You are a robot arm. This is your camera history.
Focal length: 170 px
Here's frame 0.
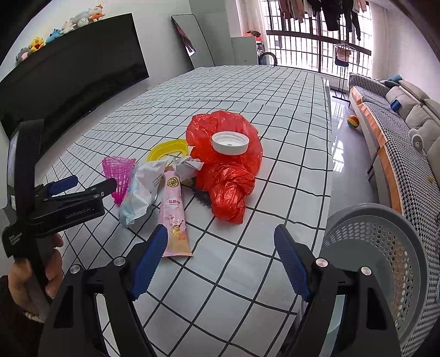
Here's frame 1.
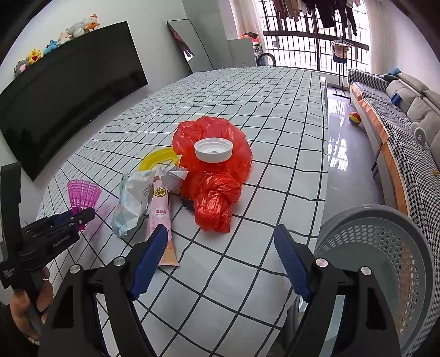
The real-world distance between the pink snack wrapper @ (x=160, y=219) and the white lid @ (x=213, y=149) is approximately 9.3 cm.
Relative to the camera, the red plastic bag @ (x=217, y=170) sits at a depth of 17.4 cm.
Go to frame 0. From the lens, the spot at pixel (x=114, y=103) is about 119.4 cm away.
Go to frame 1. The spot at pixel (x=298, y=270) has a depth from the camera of 7.3 cm.
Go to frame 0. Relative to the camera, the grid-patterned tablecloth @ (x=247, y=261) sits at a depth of 15.1 cm.
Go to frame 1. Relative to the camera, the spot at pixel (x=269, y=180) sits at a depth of 20.9 cm.
